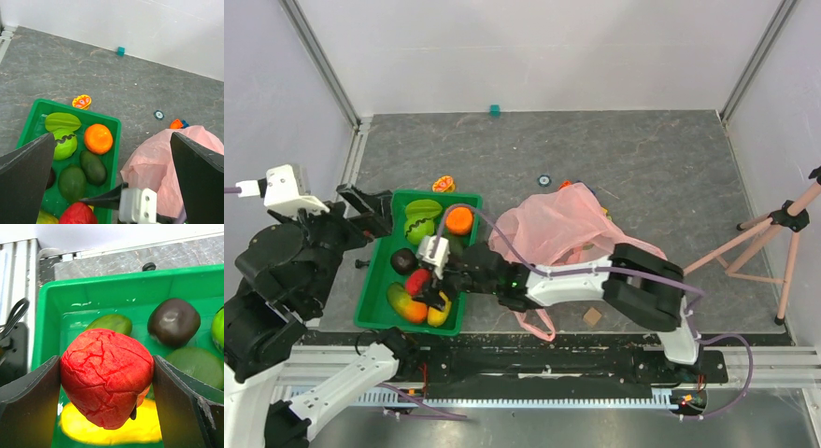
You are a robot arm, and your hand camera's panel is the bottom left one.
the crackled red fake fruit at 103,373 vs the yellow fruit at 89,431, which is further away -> the yellow fruit
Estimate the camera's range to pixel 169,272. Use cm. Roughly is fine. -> 28 cm
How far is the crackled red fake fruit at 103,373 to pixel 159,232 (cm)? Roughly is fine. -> 45 cm
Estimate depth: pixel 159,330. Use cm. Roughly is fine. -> 26 cm
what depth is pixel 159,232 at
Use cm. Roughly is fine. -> 46 cm
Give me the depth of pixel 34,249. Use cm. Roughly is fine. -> 41 cm
